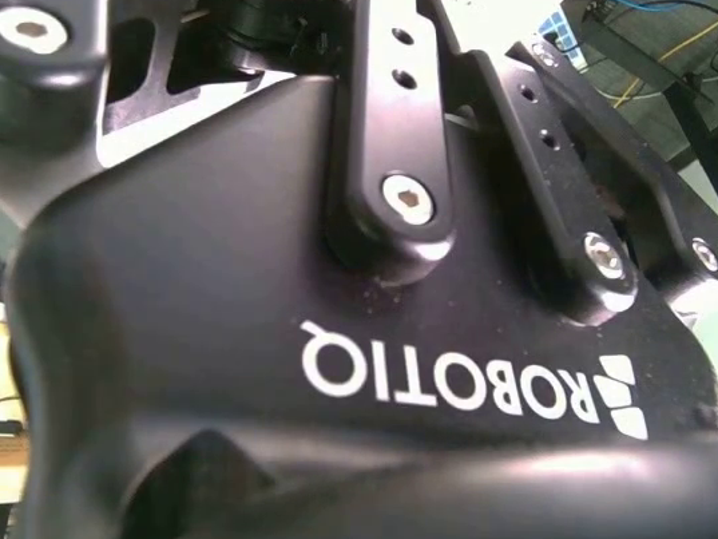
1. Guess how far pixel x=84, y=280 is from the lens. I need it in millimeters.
About 57 millimeters
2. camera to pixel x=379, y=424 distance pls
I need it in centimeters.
About 5.9 centimeters
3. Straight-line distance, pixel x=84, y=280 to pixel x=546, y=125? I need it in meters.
About 0.082 meters
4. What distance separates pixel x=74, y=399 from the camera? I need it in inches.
About 2.1 inches
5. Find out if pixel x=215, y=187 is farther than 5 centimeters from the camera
Yep
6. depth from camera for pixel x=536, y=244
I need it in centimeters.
About 8.2 centimeters
